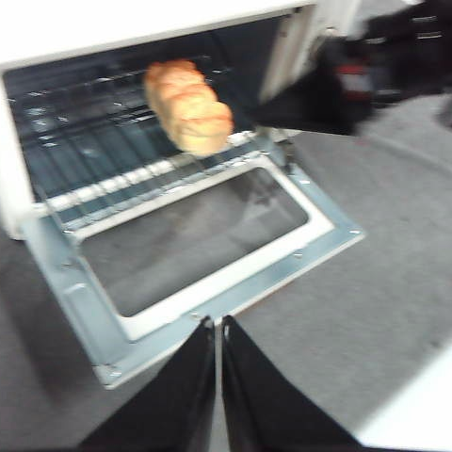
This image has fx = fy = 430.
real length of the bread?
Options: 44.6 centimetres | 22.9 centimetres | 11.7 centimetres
11.7 centimetres
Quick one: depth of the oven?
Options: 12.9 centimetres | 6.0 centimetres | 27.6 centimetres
27.6 centimetres
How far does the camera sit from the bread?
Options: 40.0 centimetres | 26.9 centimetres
40.0 centimetres
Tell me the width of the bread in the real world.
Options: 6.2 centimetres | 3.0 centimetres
6.2 centimetres
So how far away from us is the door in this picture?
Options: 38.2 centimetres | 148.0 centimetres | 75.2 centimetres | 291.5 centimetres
38.2 centimetres
